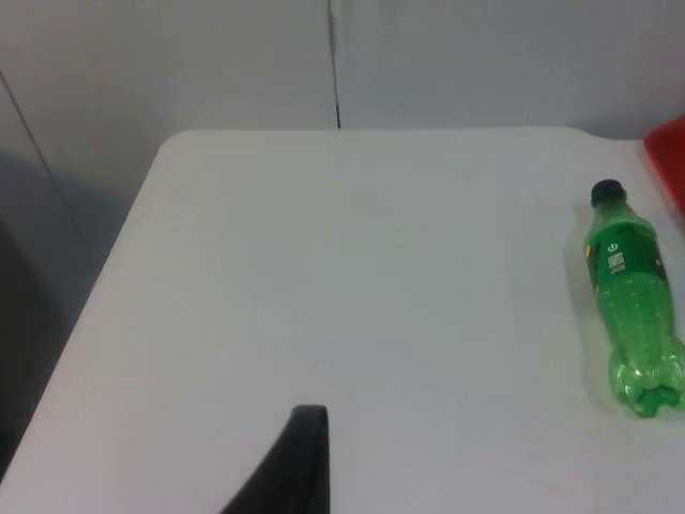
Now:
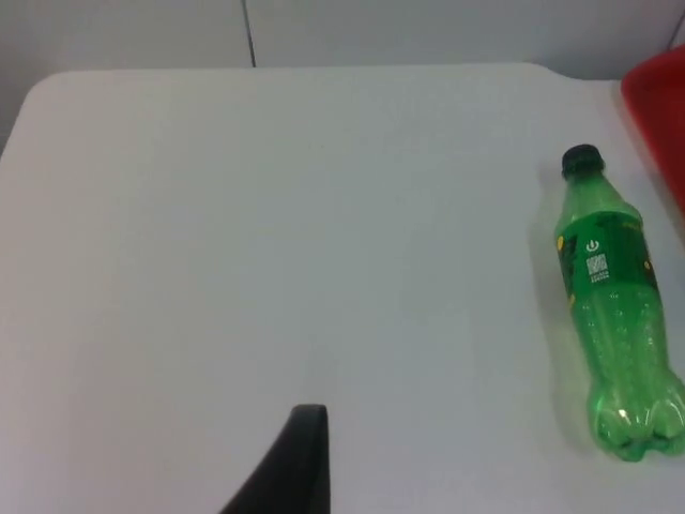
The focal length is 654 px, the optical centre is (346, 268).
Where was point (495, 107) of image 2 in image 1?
[535, 158]
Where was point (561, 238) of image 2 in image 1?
[588, 247]
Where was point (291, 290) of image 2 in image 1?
[364, 285]
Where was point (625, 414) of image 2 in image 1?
[638, 372]
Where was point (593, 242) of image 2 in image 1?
[613, 244]
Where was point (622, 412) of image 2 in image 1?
[636, 371]
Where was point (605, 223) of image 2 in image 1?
[623, 230]
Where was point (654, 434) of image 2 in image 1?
[661, 385]
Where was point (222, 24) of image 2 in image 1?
[316, 93]
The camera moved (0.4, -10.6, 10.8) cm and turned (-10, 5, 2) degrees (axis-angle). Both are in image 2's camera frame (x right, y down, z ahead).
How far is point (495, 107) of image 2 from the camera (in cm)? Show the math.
In image 1: (535, 158)
Lens distortion: small
Corrected for the turn = (535, 158) rotated by (10, -5, -2) degrees = (476, 34)
Parallax in y = 34 - 107 = -73 px
Pixels from centre = 34 - 268 = -234 px
Depth = (focal length × move down - pixels from centre × move ahead) / parallax = (654 × (-10.6) - (-234) × 10.8) / (-73) = (-6932.4 - (-2527.2)) / (-73) = -4405.2 / (-73) = 60.3 cm
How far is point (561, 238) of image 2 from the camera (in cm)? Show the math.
In image 1: (588, 247)
Lens distortion: small
Corrected for the turn = (588, 247) rotated by (10, -5, -2) degrees = (527, 126)
Parallax in y = 126 - 238 = -112 px
Pixels from centre = 126 - 268 = -142 px
Depth = (focal length × move down - pixels from centre × move ahead) / parallax = (654 × (-10.6) - (-142) × 10.8) / (-112) = (-6932.4 - (-1533.6)) / (-112) = -5398.8 / (-112) = 48.2 cm
